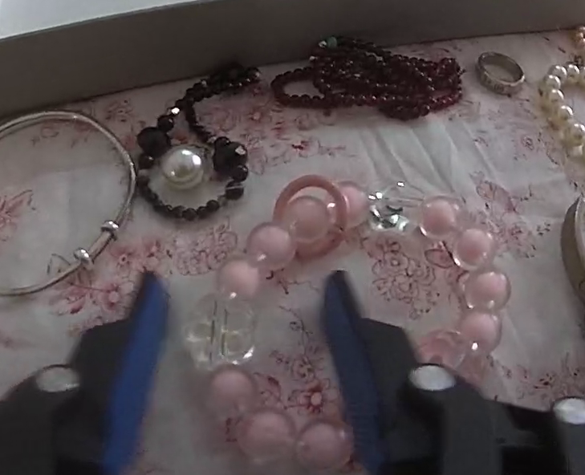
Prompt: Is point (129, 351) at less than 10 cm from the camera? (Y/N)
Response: Y

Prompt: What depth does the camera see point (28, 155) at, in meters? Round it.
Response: 0.15 m

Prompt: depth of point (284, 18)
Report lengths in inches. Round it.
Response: 6 in

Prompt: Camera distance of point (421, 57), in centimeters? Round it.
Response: 19 cm

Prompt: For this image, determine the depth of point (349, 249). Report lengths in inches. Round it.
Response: 6 in

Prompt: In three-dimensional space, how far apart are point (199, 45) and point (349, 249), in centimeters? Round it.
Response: 9 cm

